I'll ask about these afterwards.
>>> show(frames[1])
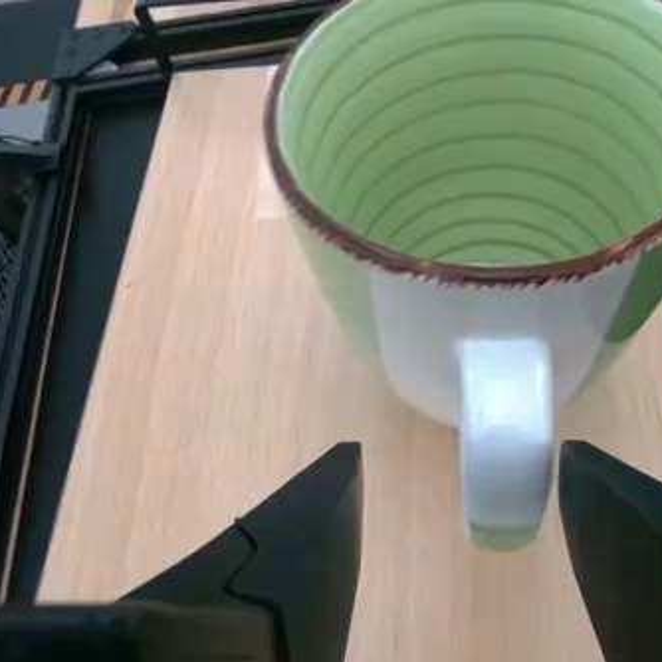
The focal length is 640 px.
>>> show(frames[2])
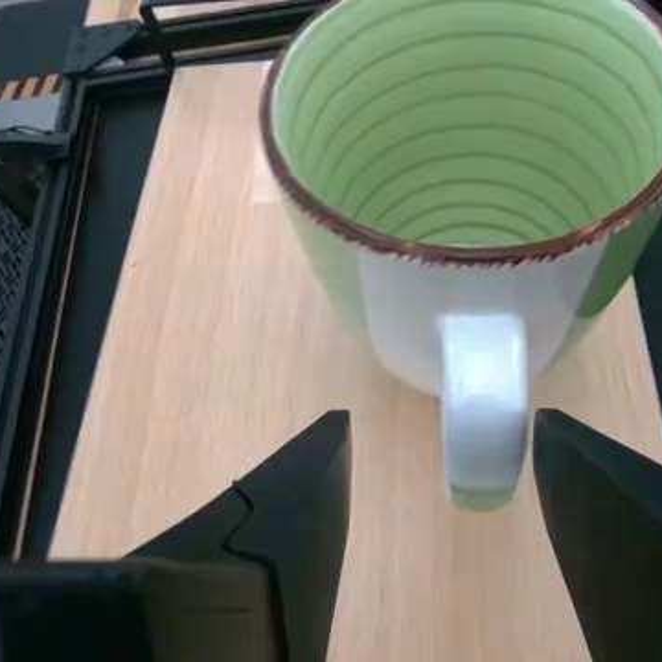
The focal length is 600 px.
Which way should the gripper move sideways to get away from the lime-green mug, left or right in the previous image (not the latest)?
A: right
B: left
B
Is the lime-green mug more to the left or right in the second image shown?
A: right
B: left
A
